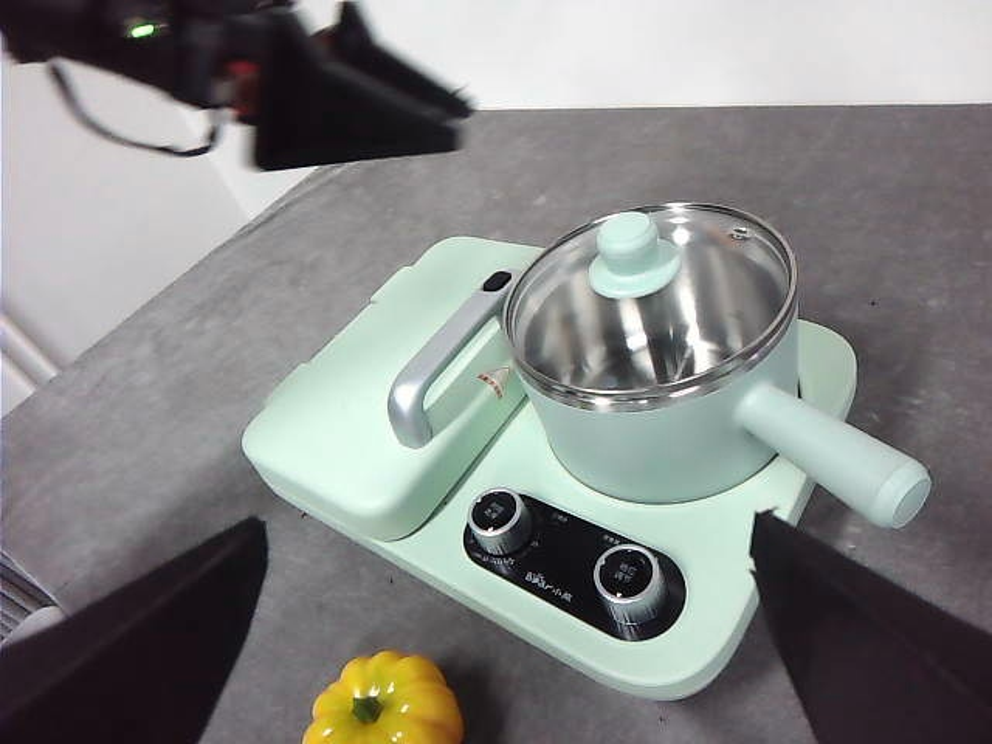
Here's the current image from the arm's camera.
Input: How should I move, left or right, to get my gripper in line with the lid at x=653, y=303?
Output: Right, as far as I can tell.
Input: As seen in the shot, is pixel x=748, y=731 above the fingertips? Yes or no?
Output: No.
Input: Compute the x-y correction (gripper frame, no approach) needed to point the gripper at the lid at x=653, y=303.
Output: Move 7.6 cm to the right and 2.9 cm down.
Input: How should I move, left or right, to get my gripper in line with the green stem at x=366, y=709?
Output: Left, as far as I can tell.
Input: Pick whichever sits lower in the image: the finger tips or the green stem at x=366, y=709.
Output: The green stem at x=366, y=709 is lower in the image.
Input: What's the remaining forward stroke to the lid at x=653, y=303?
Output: Close to 25.4 cm.
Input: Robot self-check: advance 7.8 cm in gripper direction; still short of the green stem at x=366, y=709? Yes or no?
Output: yes
